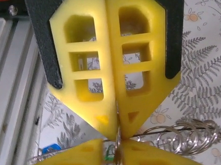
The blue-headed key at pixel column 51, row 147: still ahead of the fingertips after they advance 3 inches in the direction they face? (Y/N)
Y

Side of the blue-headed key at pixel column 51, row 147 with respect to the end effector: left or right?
Left!

